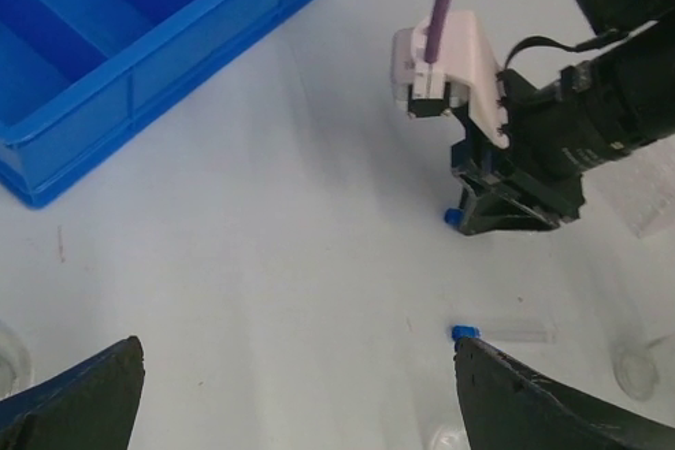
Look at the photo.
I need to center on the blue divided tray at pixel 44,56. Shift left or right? For alignment with the blue divided tray at pixel 44,56, the direction of travel is left.
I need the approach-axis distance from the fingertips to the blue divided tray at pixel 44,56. Only counting the approach direction, the blue divided tray at pixel 44,56 is forward of the fingertip plane by 27.1cm.
